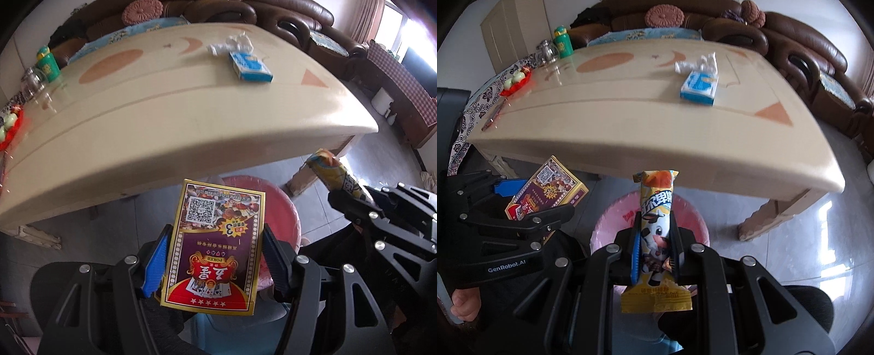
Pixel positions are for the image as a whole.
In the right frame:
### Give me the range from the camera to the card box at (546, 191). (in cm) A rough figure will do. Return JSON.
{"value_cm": 14}

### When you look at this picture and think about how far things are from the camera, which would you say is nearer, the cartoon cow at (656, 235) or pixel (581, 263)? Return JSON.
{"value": "pixel (581, 263)"}

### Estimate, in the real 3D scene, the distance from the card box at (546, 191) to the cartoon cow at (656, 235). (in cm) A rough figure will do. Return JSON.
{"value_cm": 12}

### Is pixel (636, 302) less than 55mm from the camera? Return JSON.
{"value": false}

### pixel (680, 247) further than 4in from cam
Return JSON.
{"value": false}

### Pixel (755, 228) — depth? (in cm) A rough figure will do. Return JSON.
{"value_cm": 45}

